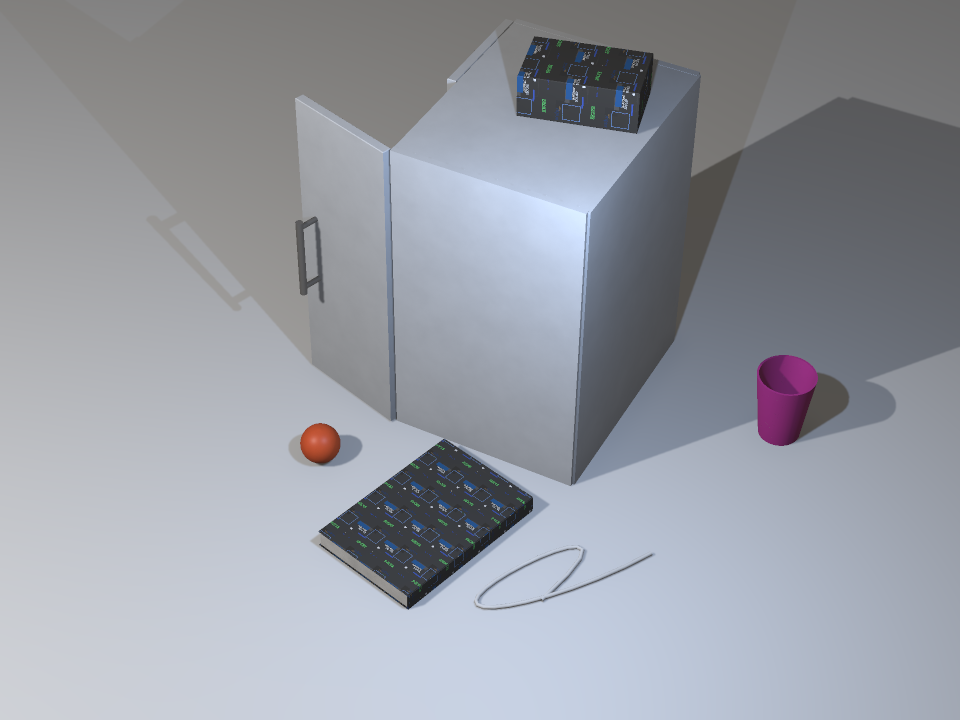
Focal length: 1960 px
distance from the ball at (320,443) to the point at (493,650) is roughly 0.41 m
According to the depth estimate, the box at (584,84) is 2.51 m from the camera.
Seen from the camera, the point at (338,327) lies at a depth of 2.80 m.
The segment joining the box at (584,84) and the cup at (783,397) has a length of 0.54 m.
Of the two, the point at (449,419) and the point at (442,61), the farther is the point at (442,61).
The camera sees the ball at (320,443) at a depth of 2.72 m.
